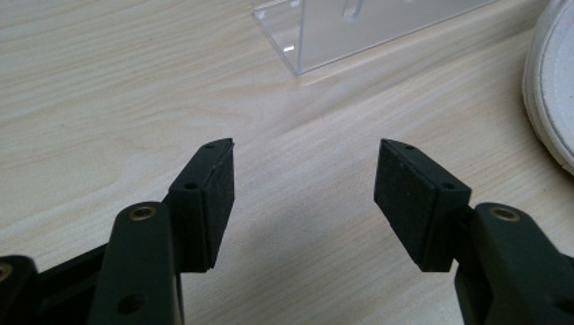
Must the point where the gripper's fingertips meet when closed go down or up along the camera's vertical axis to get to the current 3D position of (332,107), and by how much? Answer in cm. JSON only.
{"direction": "up", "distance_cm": 3.2}

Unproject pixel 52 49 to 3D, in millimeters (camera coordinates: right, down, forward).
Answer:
(-143, -69, 177)

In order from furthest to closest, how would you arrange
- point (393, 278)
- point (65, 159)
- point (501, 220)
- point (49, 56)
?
point (49, 56)
point (65, 159)
point (393, 278)
point (501, 220)

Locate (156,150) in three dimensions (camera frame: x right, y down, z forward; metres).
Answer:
(-0.065, -0.006, 0.146)

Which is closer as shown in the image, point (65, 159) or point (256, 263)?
point (256, 263)

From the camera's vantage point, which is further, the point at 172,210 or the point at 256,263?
the point at 256,263

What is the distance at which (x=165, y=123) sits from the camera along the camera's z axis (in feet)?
0.505

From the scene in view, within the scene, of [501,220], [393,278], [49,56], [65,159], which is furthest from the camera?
[49,56]

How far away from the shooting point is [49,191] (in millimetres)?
135

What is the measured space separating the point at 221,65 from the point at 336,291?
5.37 inches

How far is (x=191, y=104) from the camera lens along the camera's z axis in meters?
0.160

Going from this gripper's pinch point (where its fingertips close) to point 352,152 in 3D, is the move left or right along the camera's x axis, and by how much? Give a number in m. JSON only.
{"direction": "right", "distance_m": 0.023}

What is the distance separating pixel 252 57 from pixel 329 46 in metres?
0.047

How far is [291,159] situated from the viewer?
0.146 m

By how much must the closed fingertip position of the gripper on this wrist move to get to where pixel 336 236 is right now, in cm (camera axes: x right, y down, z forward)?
(1.2, 3.0, 1.7)

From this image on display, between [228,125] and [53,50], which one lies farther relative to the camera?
[53,50]

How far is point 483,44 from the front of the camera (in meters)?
0.188

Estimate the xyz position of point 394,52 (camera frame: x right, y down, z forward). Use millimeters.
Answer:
(67, -69, 182)

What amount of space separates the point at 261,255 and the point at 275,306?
0.068 feet

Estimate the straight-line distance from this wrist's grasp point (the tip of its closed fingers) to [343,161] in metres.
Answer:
0.039

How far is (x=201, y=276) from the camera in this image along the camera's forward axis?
120mm

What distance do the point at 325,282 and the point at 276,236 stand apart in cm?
2.8

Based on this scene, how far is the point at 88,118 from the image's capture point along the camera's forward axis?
154 millimetres

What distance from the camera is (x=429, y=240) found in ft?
0.258

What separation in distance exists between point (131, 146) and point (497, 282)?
6.01 inches

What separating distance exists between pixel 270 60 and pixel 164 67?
0.062m

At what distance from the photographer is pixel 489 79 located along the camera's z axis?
17.4 centimetres
